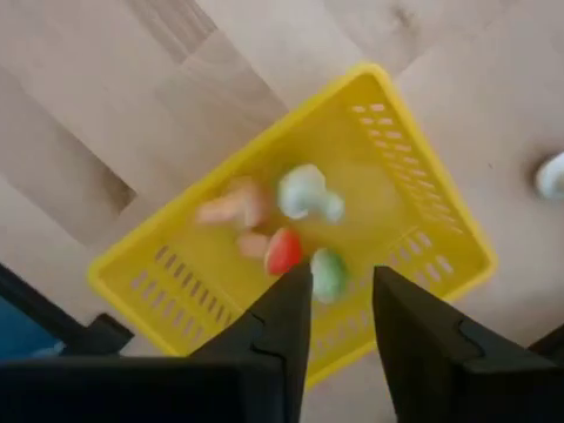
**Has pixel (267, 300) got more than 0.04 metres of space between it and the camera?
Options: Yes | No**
Yes

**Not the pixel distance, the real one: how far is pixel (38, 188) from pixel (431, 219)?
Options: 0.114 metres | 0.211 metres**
0.211 metres

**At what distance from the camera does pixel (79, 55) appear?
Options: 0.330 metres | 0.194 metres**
0.194 metres

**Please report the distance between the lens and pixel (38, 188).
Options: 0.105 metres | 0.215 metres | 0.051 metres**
0.215 metres

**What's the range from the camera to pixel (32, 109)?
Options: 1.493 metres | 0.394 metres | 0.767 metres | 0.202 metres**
0.202 metres

